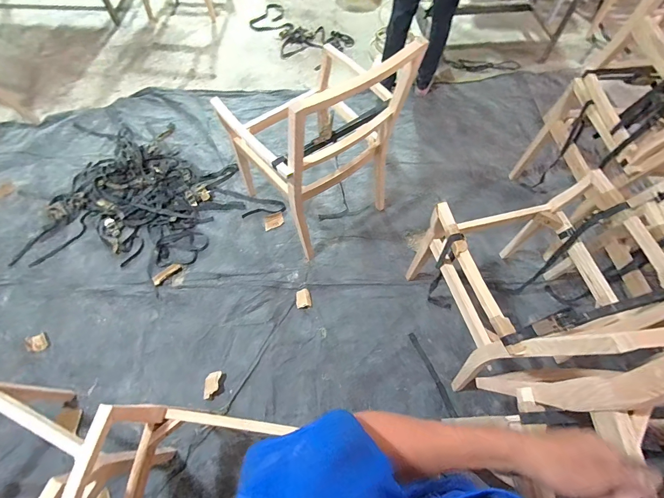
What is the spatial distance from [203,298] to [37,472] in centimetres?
80.8

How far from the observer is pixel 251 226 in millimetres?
1753

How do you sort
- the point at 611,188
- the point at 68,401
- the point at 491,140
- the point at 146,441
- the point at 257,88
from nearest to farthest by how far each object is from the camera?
the point at 146,441
the point at 611,188
the point at 68,401
the point at 491,140
the point at 257,88

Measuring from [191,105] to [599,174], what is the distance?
2089 millimetres

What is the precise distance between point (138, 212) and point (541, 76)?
2.598 meters

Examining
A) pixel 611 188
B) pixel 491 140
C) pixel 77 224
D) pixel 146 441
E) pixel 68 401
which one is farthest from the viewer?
pixel 491 140

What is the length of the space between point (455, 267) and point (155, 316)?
4.133 feet

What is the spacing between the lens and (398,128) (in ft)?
6.558

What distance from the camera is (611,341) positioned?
595mm

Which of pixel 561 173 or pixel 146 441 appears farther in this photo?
pixel 561 173

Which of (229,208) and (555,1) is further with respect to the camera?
(555,1)

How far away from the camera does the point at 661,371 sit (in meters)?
0.471

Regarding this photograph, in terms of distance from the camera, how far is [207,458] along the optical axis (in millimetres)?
1237

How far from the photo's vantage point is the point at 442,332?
1.481 m

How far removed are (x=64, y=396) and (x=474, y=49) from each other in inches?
114.59

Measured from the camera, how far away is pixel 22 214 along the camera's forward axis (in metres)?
1.707

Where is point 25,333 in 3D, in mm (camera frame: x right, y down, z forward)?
(-1305, 362, 1449)

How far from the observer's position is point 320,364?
1416 millimetres

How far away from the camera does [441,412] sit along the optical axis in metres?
1.349

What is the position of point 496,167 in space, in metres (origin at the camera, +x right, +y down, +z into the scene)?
(0.909, -0.448, 1.879)

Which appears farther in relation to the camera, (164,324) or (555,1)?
(555,1)

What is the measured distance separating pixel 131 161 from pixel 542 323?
201.1 cm

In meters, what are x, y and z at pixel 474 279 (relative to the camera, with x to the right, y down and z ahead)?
(0.394, 0.084, 0.943)
